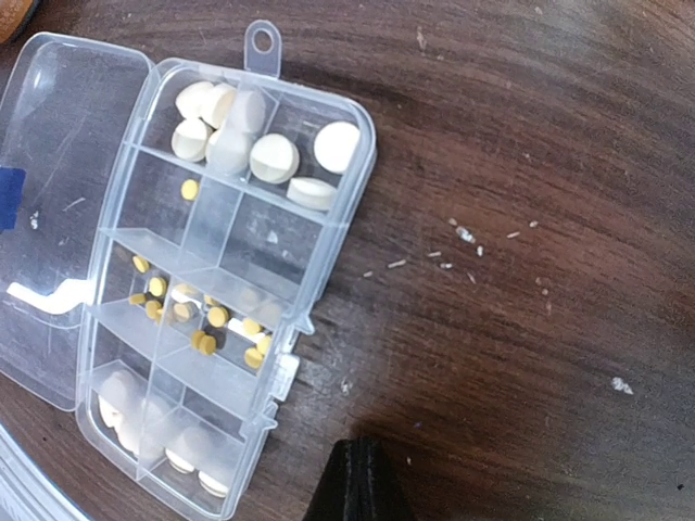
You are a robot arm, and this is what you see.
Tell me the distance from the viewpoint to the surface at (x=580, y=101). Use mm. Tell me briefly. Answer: Around 76 mm.
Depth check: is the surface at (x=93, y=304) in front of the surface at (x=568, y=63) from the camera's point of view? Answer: No.
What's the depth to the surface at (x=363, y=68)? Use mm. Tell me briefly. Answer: 88 mm.
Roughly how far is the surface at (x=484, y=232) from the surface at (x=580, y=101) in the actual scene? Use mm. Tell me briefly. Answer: Straight line: 44 mm.
